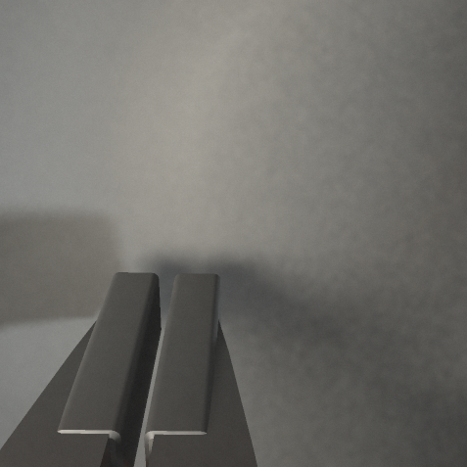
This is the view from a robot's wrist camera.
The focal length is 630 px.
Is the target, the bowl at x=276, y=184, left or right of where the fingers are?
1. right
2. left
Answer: 1. right
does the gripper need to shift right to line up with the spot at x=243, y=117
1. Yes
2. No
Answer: 1. Yes
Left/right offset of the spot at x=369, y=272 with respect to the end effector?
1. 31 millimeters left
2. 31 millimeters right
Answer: 2. 31 millimeters right
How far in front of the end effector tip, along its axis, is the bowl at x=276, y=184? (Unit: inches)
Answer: 0.3 inches.
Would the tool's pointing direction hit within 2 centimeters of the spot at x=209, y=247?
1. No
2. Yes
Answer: 2. Yes
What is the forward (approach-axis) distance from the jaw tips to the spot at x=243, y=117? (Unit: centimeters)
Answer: 0.8 centimeters.
